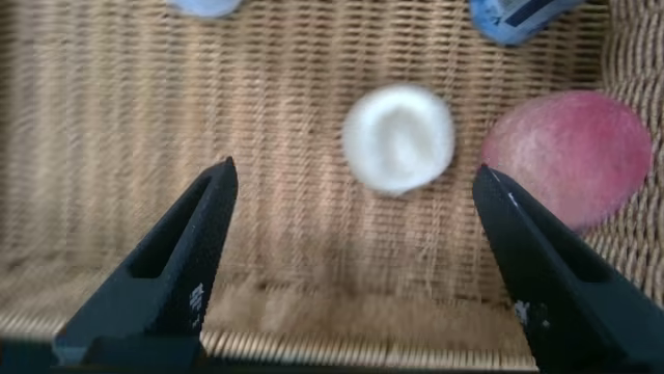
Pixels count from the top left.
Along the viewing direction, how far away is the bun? 0.171 metres
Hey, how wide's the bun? 0.057 metres
